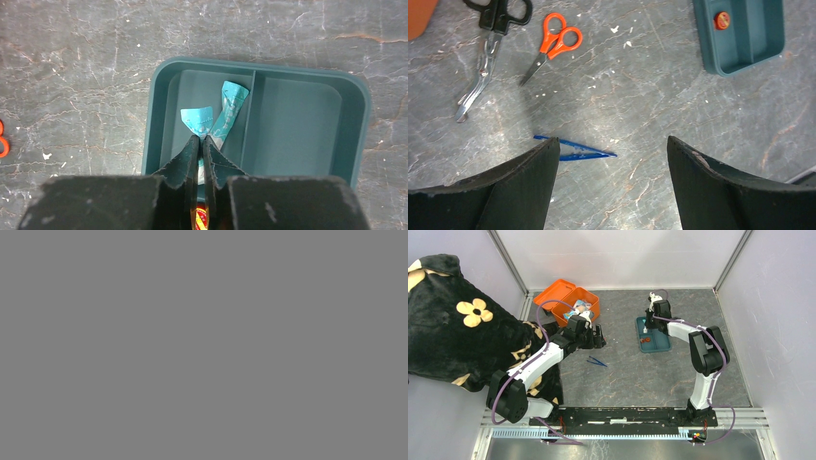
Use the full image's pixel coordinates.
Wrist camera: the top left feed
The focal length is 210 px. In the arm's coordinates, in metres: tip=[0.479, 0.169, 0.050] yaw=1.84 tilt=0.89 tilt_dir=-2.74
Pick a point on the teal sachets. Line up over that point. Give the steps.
Teal sachets: pixel (231, 110)
Spot straight below the gripper: (208, 134)
Offset right in the picture ≈ 0.020 m
Offset up in the picture ≈ 0.021 m
Picture right, in the arm's axes = (cos(yaw), sin(yaw)) = (cos(1.84), sin(1.84)) = (-0.266, 0.964)
Picture up, in the arm's axes = (-sin(yaw), cos(yaw)) = (-0.964, -0.266)
Move = offset right * picture right + offset up * picture up = 0.020 * (-0.266, 0.964) + 0.021 * (-0.964, -0.266) = (-0.026, 0.014) m
Goal = tip + move = (0.479, 0.169) + (-0.026, 0.014) = (0.453, 0.183) m
Length of the move = sqrt((-0.026)^2 + 0.014^2) = 0.030 m
Lined up to begin with (within 0.02 m)? 0.030 >= 0.02, so no
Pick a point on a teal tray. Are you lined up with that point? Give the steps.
Teal tray: pixel (307, 77)
Spot straight below the gripper: (208, 134)
Offset right in the picture ≈ 0.076 m
Offset up in the picture ≈ 0.045 m
Picture right, in the arm's axes = (cos(yaw), sin(yaw)) = (cos(1.84), sin(1.84)) = (-0.266, 0.964)
Picture up, in the arm's axes = (-sin(yaw), cos(yaw)) = (-0.964, -0.266)
Move = offset right * picture right + offset up * picture up = 0.076 * (-0.266, 0.964) + 0.045 * (-0.964, -0.266) = (-0.064, 0.061) m
Goal = tip + move = (0.479, 0.169) + (-0.064, 0.061) = (0.415, 0.230) m
Length of the move = sqrt((-0.064)^2 + 0.061^2) = 0.088 m
Lined up (within 0.02 m)? 0.088 >= 0.02, so no
